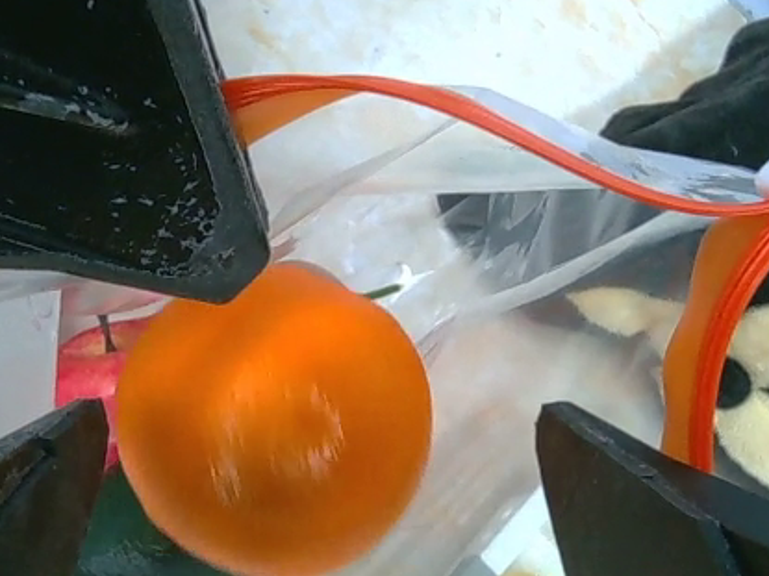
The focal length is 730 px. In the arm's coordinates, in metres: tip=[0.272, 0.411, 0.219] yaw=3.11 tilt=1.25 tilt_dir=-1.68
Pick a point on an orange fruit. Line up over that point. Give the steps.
Orange fruit: pixel (236, 460)
Where the gripper would land: (232, 519)
Offset right in the picture ≈ -0.017 m
Offset up in the picture ≈ -0.010 m, ignoring height (the point only appears above the landing spot because of the viewpoint)
Picture right, in the arm's axes = (cos(yaw), sin(yaw)) = (cos(3.11), sin(3.11)) = (-1.000, 0.032)
Picture up, in the arm's axes = (-sin(yaw), cos(yaw)) = (-0.032, -1.000)
Move = offset right × picture right + offset up × picture up = -0.017 × (-1.000, 0.032) + (-0.010) × (-0.032, -1.000) = (0.017, 0.009) m
Target = tip + move = (0.272, 0.411) + (0.017, 0.009) = (0.289, 0.420) m
Distance to move = √(0.017² + 0.009²) = 0.019 m
Already lined up (within 0.02 m)? 0.019 < 0.02, so yes
